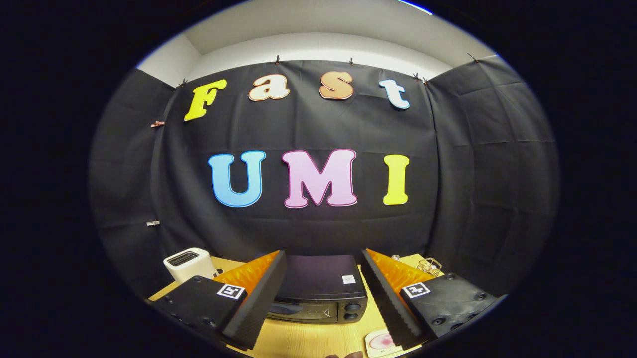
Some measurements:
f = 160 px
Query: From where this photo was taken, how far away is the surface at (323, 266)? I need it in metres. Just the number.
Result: 0.402
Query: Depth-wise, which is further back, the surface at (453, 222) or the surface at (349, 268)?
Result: surface at (453, 222)
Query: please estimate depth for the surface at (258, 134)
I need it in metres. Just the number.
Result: 0.763
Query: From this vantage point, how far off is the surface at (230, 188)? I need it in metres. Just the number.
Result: 0.736
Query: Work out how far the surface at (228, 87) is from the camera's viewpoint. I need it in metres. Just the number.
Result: 0.743
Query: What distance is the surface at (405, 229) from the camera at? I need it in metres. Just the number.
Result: 0.803
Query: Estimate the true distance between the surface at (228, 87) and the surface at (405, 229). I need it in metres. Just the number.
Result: 1.500
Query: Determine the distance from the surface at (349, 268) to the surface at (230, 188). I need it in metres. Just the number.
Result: 0.692
